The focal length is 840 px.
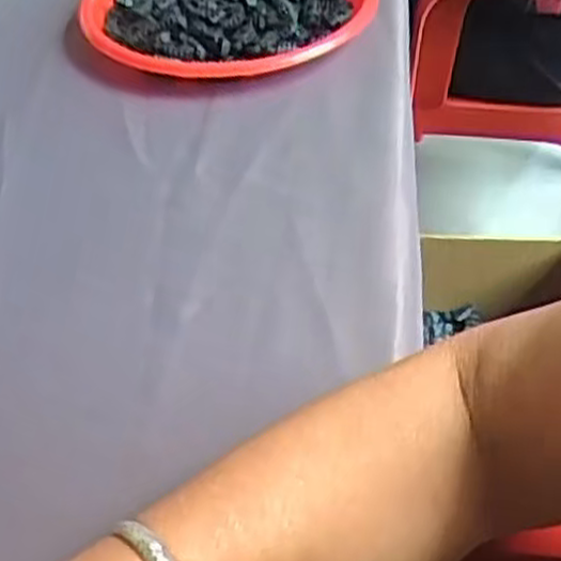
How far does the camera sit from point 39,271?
0.483 metres

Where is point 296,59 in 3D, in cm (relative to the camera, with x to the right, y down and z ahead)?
(1.1, -15.7, 60.4)

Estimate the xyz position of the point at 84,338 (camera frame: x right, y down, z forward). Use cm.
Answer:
(-10.4, 3.1, 44.4)

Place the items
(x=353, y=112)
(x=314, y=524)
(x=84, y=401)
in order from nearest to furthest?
(x=314, y=524), (x=84, y=401), (x=353, y=112)

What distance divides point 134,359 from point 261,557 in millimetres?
172

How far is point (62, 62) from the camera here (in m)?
0.644

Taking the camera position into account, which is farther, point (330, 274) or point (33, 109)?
point (33, 109)

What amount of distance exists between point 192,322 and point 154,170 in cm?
13.6

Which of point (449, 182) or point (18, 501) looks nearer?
point (18, 501)

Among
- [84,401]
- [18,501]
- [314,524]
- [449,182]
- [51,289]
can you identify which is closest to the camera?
[314,524]

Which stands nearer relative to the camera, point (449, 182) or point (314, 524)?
point (314, 524)

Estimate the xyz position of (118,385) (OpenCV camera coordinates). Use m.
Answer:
(-0.084, 0.054, 0.430)

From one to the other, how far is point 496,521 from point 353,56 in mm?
380

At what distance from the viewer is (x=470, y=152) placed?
129.1 cm

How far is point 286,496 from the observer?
0.300 meters

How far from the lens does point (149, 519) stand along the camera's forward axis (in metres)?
0.303

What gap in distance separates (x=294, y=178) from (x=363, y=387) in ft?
0.741

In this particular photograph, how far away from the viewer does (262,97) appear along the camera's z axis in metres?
0.583

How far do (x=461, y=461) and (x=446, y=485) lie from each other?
1.1 centimetres

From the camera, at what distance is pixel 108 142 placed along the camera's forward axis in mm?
565

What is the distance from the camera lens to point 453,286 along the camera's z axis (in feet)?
3.451

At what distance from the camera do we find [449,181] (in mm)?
1359

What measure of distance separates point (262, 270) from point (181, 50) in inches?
8.80
